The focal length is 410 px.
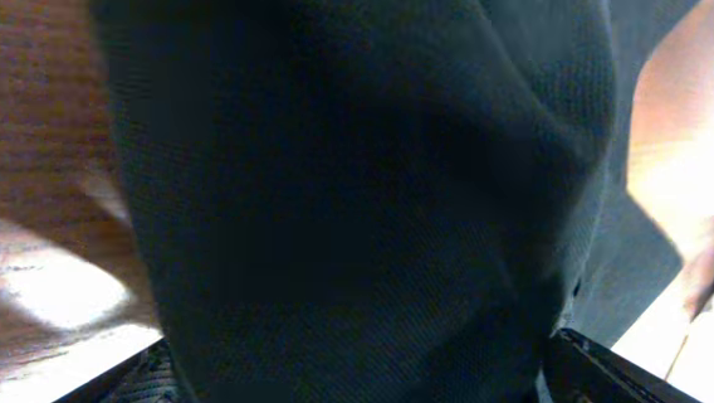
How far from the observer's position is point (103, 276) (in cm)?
9.6

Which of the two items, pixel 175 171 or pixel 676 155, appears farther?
pixel 676 155

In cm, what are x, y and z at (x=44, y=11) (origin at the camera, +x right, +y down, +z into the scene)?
(-5.8, -3.5, 7.8)

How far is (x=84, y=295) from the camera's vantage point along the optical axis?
94 mm

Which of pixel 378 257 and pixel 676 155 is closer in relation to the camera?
pixel 378 257

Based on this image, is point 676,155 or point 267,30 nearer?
point 267,30

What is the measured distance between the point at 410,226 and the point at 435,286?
0.017m

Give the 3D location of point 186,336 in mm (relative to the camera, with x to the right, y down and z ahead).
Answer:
(-38, 30, 91)

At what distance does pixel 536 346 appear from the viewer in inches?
4.27

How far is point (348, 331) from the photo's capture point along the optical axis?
0.320 feet

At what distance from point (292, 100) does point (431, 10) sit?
3.9cm

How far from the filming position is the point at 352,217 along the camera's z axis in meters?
0.099

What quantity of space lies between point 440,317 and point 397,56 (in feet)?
0.215

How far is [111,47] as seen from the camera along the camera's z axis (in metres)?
0.084

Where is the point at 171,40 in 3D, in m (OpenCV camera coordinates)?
(-0.037, -0.032, 0.083)

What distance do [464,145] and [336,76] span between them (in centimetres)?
3.8

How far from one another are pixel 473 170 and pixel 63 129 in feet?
0.310

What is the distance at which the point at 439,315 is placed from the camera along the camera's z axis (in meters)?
0.104

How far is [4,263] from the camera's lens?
0.278ft

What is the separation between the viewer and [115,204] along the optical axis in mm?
93

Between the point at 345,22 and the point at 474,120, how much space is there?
41 mm
